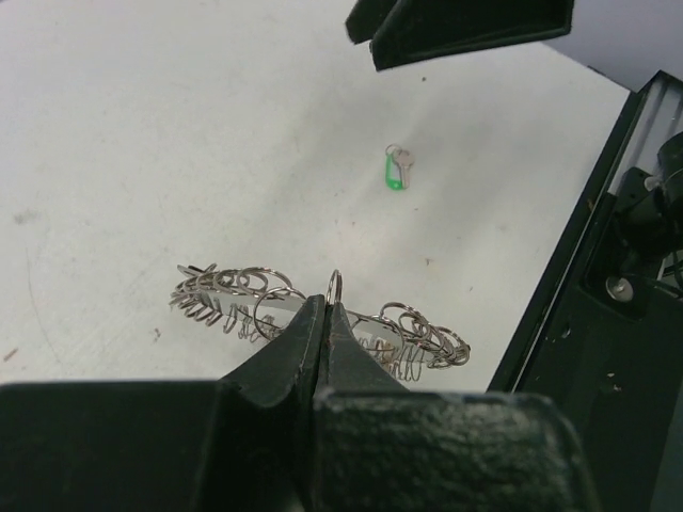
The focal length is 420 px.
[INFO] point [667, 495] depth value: 35.9 centimetres.
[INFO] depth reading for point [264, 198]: 43.0 centimetres.
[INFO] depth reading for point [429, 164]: 47.8 centimetres.
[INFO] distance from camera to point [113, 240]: 38.9 centimetres.
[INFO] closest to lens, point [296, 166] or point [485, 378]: Point [485, 378].
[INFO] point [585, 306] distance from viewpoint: 42.8 centimetres.
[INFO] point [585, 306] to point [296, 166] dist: 33.5 centimetres.
